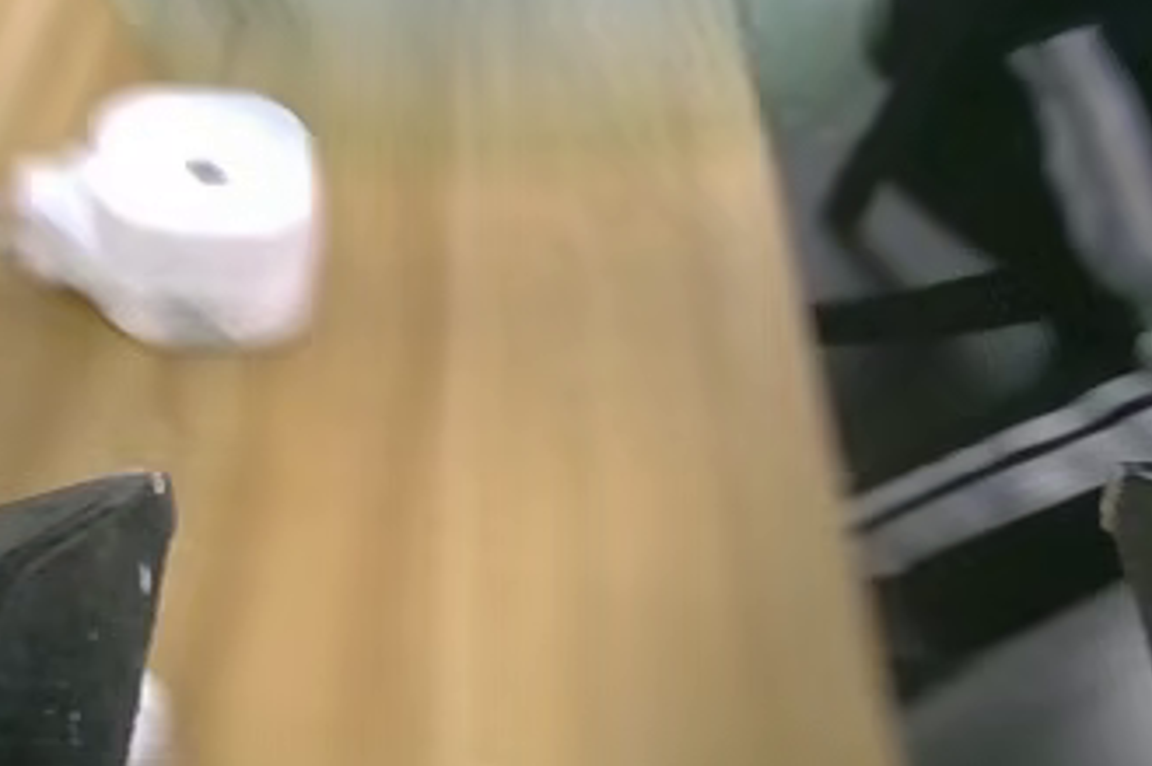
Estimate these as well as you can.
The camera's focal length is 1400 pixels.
<question>From the camera's point of view, is the bench or the mosquito repellent heater farther away?</question>
<answer>The mosquito repellent heater.</answer>
<question>width of the mosquito repellent heater, in centimetres?</question>
<answer>Roughly 8.1 cm.</answer>
<question>How distant is the bench from the mosquito repellent heater, in centimetres?</question>
<answer>Roughly 15.5 cm.</answer>
